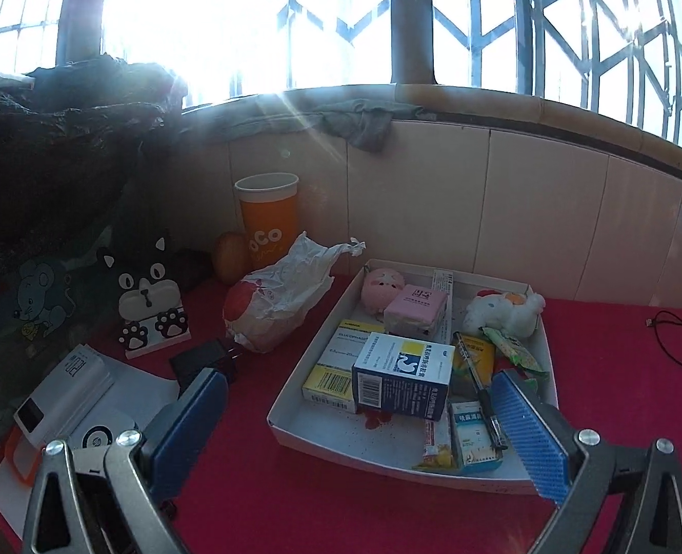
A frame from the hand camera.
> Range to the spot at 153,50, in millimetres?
560 mm
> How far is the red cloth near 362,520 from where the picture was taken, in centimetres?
19.6 cm
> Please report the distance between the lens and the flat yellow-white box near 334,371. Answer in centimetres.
31.1 cm
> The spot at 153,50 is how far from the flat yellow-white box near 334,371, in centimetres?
88.5 cm
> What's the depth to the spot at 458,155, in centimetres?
38.6 cm
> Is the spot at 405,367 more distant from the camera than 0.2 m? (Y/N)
Y
